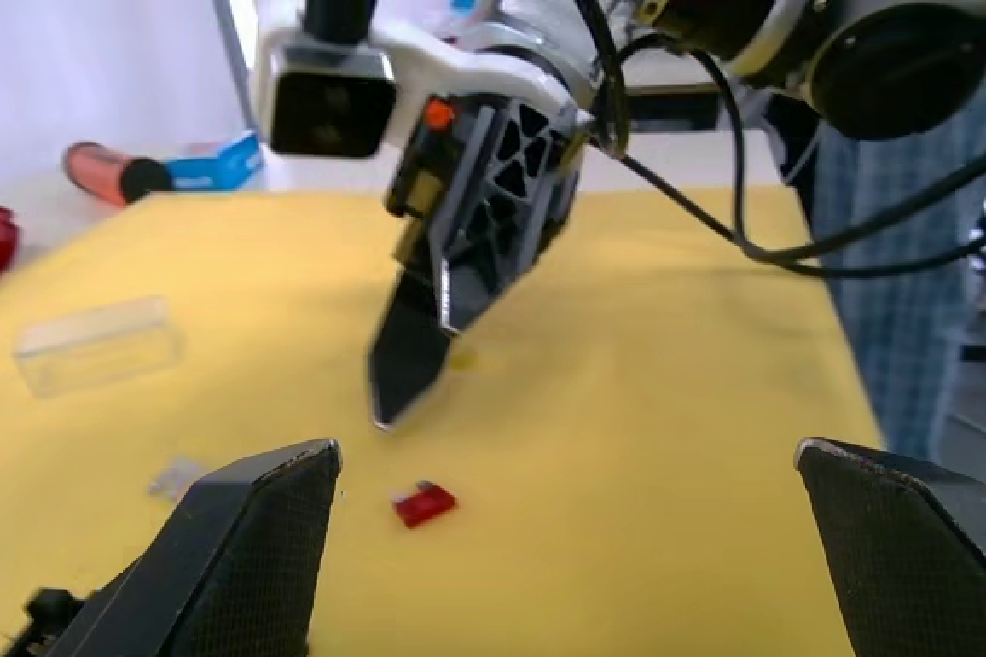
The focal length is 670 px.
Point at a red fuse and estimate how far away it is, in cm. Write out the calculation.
Pixel: (430, 502)
Edge pixels: (398, 514), (445, 490)
Apparent size = sqrt((445 - 398)^2 + (514 - 490)^2) = 53 px
Actual size ≈ 1.8 cm
Distance from the camera = focal length * actual size / apparent size = 670 * 1.8 / 53 = 22.8 cm
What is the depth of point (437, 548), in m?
0.211
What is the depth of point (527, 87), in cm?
23.0
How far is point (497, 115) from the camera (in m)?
0.221
